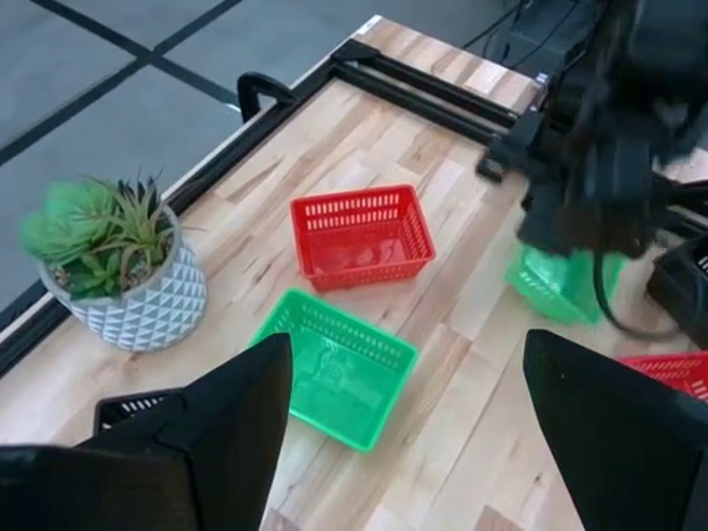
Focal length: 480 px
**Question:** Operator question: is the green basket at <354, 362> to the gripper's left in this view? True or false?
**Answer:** true

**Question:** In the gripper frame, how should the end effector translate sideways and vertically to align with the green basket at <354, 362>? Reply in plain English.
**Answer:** Move the gripper 22 mm left and 220 mm down.

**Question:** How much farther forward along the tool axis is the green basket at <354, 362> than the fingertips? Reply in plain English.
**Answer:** About 366 mm along the axis.

